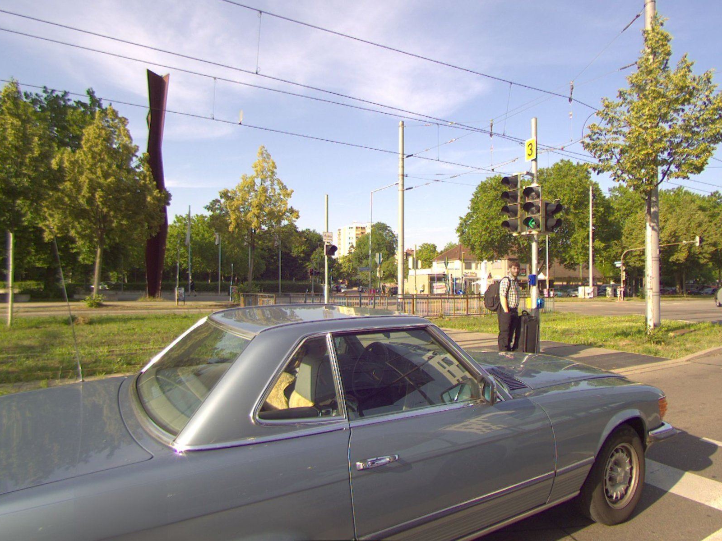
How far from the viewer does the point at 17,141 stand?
458 inches

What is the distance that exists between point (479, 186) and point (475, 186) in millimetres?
9399

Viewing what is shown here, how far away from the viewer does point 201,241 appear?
58.6 meters

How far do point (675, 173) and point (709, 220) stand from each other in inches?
3003

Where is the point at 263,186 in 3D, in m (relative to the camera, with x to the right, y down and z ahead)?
(-7.29, -5.98, 33.03)

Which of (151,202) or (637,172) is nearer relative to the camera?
(637,172)

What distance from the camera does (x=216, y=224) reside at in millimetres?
29454

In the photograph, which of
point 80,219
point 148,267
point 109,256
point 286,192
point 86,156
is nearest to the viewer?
point 86,156

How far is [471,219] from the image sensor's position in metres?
57.5

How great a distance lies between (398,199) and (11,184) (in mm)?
15078

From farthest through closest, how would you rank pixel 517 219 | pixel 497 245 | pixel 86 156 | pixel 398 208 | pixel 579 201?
pixel 497 245 > pixel 579 201 > pixel 86 156 > pixel 398 208 > pixel 517 219

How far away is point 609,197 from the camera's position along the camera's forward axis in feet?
240

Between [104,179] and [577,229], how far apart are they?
49011mm

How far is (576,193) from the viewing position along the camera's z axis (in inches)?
2103

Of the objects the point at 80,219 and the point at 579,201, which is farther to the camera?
the point at 579,201

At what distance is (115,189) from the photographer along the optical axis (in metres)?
25.1

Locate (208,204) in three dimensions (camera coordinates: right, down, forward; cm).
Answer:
(-1046, -433, 3020)

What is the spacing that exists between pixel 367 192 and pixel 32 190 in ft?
92.6

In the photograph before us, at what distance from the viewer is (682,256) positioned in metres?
61.3

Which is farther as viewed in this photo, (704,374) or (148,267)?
(148,267)

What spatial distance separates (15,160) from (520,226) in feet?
45.0

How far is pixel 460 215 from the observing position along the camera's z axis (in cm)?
5828

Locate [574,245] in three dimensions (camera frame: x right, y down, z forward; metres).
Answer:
(24.62, -2.77, 51.88)
